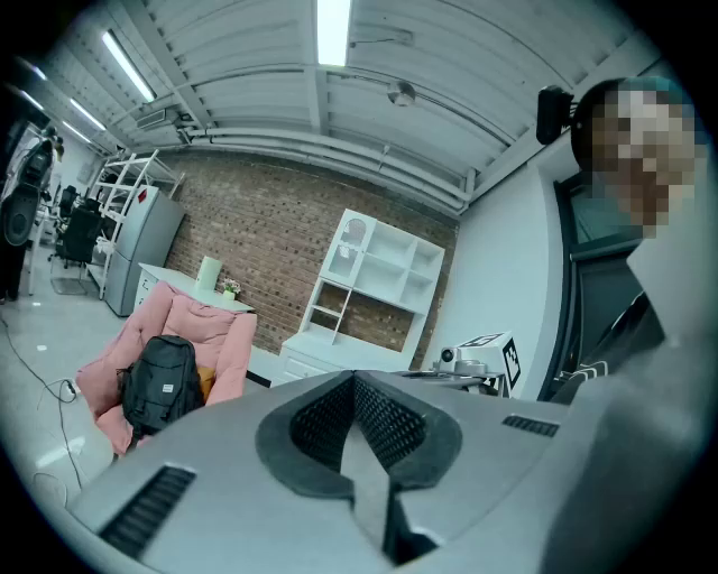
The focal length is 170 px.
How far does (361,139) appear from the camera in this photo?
1609 mm

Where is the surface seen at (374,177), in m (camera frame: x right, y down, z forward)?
(0.180, -1.228, 1.670)

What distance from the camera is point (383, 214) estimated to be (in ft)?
5.888

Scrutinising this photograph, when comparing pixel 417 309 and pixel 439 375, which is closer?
pixel 439 375

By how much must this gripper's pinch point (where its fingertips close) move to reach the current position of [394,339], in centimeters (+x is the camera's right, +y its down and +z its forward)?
(36.9, 47.2, 157.7)

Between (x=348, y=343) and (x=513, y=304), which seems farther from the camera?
(x=348, y=343)

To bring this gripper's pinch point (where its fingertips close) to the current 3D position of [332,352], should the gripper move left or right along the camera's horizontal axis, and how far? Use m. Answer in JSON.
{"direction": "left", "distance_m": 0.187}

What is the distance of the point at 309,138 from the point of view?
4.454ft

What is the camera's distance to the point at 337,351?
47.64 inches

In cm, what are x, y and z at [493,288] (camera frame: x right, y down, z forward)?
(106.9, 0.2, 113.1)

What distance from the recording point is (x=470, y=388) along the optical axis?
134 mm

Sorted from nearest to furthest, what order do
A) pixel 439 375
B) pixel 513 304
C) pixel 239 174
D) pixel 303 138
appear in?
pixel 439 375
pixel 513 304
pixel 303 138
pixel 239 174

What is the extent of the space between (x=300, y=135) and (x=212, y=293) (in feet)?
6.116

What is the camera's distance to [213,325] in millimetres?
742

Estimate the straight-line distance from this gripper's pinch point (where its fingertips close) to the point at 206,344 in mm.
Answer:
1032

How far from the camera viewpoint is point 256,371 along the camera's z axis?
1577 millimetres

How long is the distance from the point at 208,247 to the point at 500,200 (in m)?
3.183

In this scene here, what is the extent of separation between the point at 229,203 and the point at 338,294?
175.2 centimetres

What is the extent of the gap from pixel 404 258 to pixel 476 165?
1373 millimetres

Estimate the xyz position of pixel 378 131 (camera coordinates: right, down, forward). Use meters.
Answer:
(0.230, -1.735, 1.464)

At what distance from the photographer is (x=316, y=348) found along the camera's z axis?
1125 millimetres

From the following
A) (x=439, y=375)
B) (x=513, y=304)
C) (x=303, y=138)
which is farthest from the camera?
(x=303, y=138)

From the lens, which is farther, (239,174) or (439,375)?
(239,174)

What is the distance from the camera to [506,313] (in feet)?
3.090

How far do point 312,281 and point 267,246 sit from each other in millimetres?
635

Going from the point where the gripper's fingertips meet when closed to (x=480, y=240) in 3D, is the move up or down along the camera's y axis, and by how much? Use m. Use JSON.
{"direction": "up", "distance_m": 0.533}

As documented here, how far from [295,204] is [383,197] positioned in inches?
39.23
